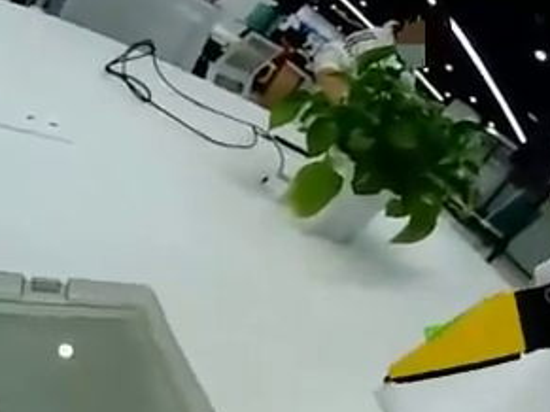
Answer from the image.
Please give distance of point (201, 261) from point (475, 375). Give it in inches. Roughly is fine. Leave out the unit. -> 18
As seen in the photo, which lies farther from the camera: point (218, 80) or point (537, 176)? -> point (218, 80)
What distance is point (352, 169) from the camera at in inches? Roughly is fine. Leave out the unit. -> 23
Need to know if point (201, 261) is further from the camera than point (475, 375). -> No
